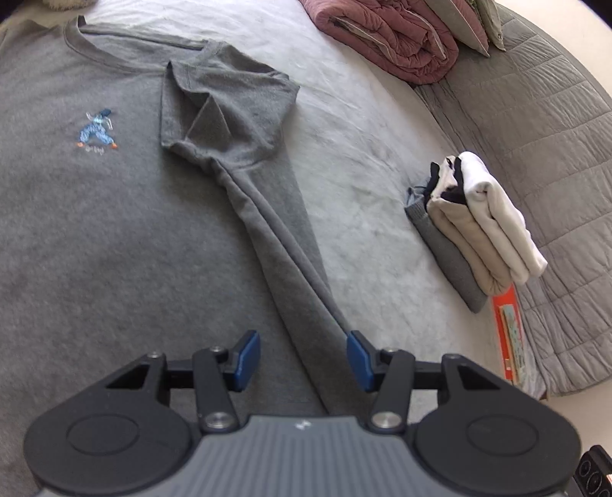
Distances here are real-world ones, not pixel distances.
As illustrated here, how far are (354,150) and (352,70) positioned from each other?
13.07 inches

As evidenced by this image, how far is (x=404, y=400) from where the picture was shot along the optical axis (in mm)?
69

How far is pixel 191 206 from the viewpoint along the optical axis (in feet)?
0.579

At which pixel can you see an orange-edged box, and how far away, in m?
(510, 332), 0.450 m

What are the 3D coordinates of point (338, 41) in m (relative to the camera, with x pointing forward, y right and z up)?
(0.619, 0.104, 0.650)

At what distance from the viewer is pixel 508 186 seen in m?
0.626

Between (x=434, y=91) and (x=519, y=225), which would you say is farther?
(x=434, y=91)

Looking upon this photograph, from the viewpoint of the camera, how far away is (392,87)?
646 millimetres

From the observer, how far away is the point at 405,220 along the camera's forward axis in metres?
0.354

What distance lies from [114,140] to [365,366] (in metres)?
0.211

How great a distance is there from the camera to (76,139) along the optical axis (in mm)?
137

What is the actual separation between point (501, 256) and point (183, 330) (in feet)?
1.262

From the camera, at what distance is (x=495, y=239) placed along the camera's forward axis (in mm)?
313

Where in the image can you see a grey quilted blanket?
[536, 125]

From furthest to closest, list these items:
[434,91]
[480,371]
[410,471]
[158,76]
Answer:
[434,91], [158,76], [480,371], [410,471]

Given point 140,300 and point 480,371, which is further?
point 140,300

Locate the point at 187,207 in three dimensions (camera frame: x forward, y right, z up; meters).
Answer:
(0.174, -0.076, 0.040)

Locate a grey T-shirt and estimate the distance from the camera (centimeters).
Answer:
[96, 214], 13.5 centimeters

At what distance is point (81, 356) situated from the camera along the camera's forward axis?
0.106 metres

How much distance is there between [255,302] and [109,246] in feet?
0.316

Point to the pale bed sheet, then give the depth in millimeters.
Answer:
[367,160], 357 millimeters

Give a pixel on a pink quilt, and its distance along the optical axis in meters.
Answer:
[390, 33], 0.618 meters
